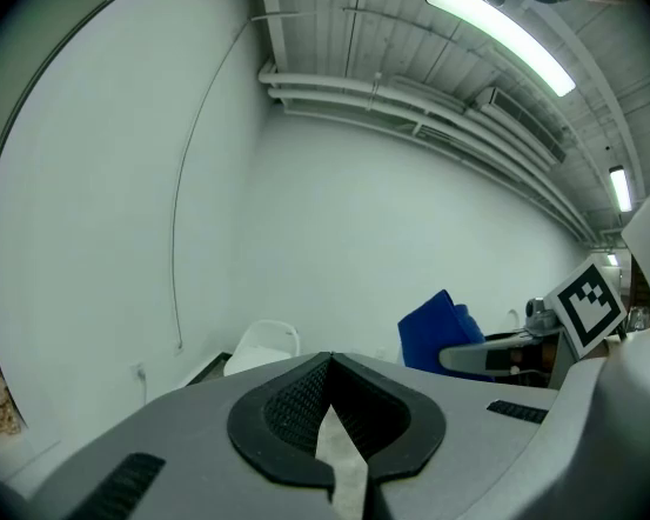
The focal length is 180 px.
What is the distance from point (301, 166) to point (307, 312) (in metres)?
1.404

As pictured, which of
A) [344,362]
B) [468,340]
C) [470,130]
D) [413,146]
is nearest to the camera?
[344,362]

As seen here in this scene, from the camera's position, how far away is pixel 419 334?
197 mm

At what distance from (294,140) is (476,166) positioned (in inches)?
84.21

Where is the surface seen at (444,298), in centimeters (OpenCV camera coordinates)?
(14.8, 4.6, 19.1)

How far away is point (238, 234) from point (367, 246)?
1221mm

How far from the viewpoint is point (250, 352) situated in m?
1.058

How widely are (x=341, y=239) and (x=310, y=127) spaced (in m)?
1.257

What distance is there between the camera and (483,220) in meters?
1.661

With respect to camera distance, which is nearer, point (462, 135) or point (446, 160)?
point (462, 135)

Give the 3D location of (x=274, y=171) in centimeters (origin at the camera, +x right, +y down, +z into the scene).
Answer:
(-49.5, -87.5, 161.3)

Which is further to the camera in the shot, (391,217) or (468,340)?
(391,217)

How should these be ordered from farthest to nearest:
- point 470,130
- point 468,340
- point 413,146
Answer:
1. point 413,146
2. point 470,130
3. point 468,340

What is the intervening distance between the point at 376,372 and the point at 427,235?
1.875m

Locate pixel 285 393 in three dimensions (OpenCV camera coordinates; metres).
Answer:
(-0.017, 0.057, 0.064)

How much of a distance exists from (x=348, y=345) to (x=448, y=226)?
5.254 feet

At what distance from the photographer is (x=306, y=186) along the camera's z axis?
1.621 meters

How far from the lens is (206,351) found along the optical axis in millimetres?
1247

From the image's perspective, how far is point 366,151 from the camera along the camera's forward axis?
1.651m

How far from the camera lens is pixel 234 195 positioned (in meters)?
1.443

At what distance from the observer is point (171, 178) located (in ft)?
2.337

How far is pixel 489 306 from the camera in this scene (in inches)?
63.24

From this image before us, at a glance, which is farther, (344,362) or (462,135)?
(462,135)
